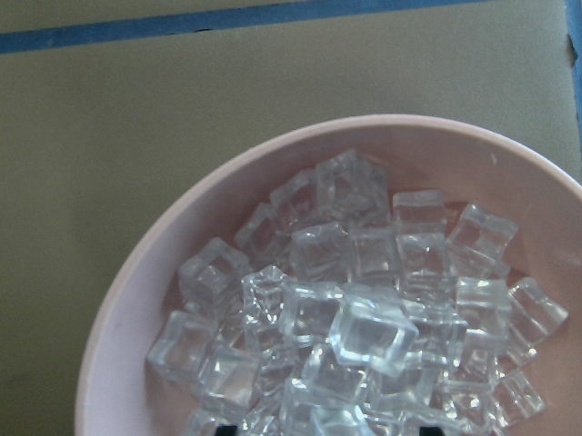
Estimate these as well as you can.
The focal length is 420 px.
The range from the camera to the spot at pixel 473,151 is 148 millimetres.
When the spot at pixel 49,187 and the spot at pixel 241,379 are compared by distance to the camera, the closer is the spot at pixel 241,379.
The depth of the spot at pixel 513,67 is 240 millimetres.
